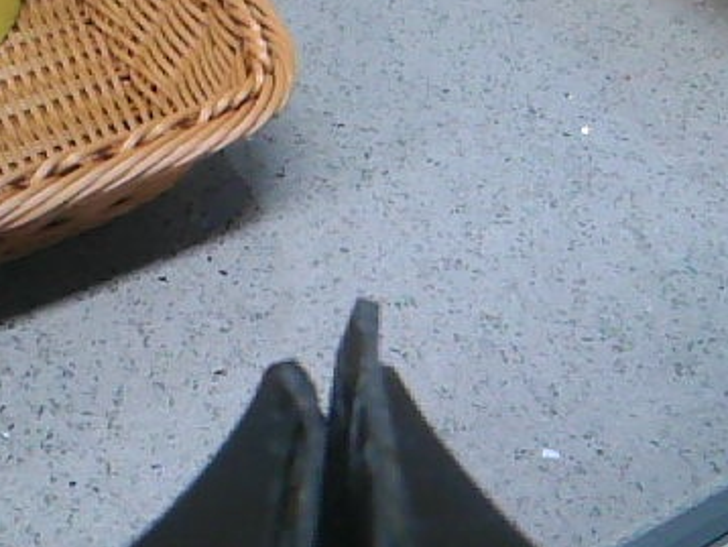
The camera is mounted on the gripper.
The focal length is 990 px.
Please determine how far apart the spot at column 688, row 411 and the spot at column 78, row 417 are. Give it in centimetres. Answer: 18.4 centimetres
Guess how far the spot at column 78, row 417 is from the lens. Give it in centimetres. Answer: 29.9 centimetres
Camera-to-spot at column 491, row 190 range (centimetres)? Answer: 35.8 centimetres
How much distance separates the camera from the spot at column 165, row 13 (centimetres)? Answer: 34.6 centimetres
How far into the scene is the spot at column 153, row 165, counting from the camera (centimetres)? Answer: 27.4 centimetres
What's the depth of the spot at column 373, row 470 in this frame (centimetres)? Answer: 8.6 centimetres
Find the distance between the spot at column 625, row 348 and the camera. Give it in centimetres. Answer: 32.2 centimetres
